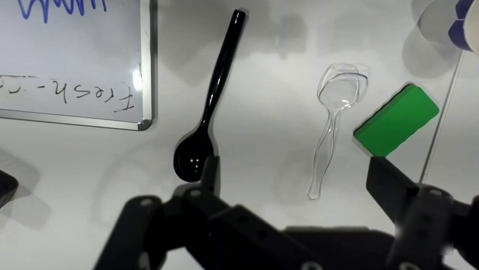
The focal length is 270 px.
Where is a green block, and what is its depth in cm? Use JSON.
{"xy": [409, 110], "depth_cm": 37.0}
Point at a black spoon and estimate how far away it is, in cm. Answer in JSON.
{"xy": [195, 149], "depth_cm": 38.4}
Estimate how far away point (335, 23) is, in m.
0.338
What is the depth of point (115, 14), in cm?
32.8
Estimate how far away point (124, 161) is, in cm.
40.7
